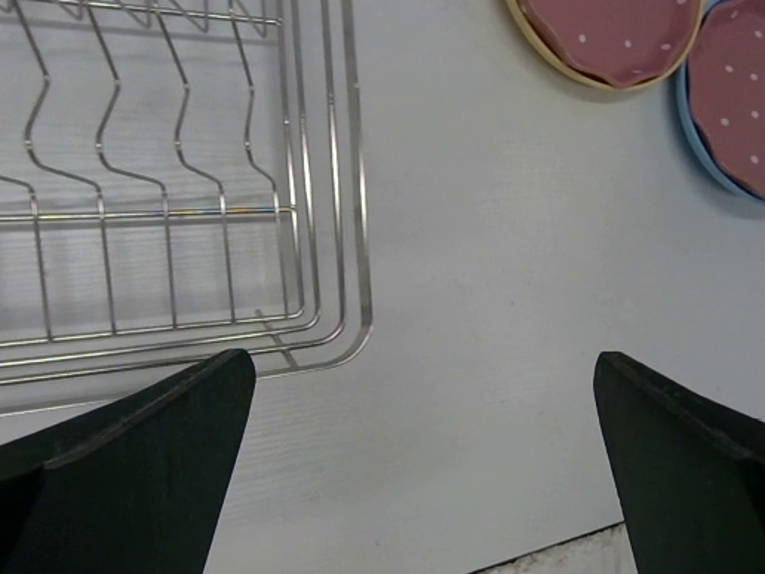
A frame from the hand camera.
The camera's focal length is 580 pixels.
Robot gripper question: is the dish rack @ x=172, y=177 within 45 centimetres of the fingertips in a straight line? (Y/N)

Y.

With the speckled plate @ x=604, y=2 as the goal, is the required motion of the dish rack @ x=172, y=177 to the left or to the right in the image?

Right.

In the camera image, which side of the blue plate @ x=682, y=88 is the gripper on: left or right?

Left.

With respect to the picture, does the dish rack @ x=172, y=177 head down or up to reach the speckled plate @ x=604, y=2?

Up.

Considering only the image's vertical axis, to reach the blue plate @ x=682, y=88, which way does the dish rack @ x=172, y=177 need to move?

Up.

